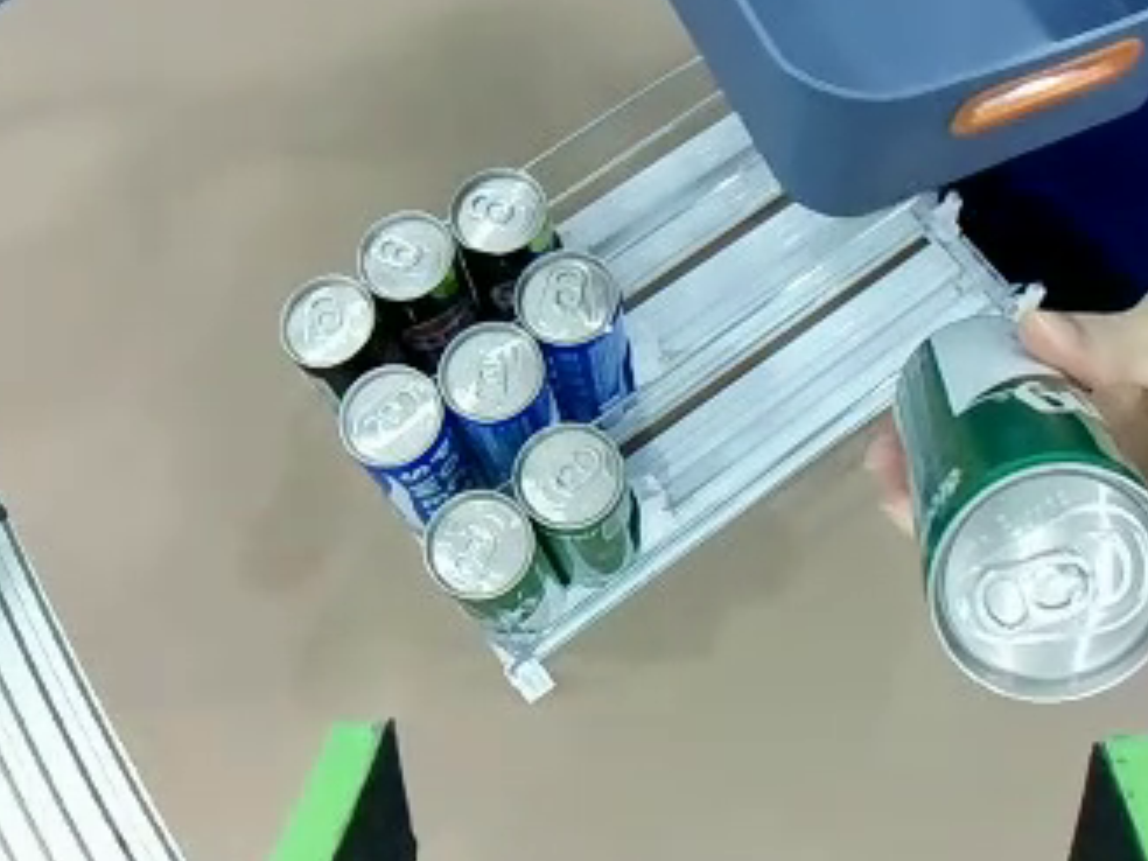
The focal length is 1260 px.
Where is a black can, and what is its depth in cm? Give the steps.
Pixel: (411, 257)
Endpoints: (378, 309), (463, 269)
Span in pixels = √((463 − 378)² + (309 − 269)²) = 94 px
Real span ≈ 4.9 cm
Distance = focal length × real span ÷ span in pixels = 1260 × 4.9 ÷ 94 = 65.7 cm
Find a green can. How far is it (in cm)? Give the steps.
Pixel: (572, 484)
Endpoints: (536, 524), (624, 480)
Span in pixels = √((624 − 536)² + (524 − 480)²) = 98 px
Real span ≈ 4.5 cm
Distance = focal length × real span ÷ span in pixels = 1260 × 4.5 ÷ 98 = 57.9 cm
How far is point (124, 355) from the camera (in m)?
0.76
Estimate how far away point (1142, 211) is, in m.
0.79
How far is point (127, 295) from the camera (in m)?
0.77
